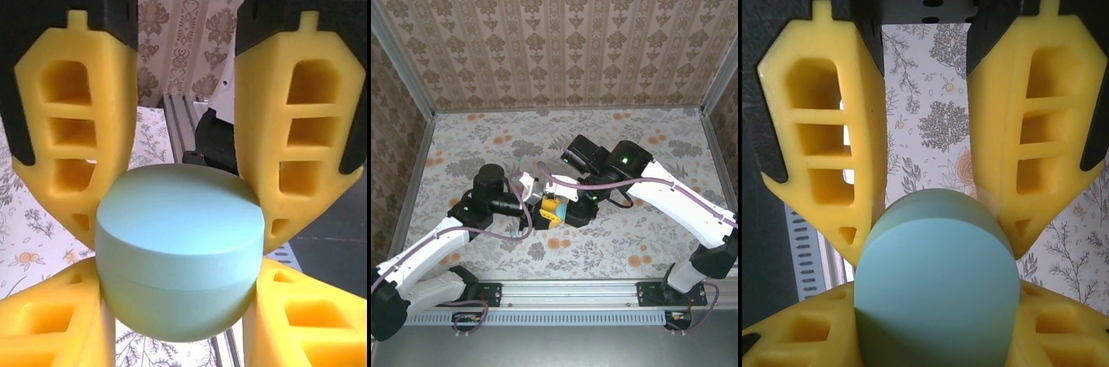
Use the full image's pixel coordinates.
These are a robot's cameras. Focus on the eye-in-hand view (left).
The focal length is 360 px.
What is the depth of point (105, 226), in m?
0.07
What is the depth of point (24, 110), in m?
0.08
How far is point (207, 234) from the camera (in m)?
0.07
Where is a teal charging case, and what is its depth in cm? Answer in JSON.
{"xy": [177, 259], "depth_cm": 6.6}
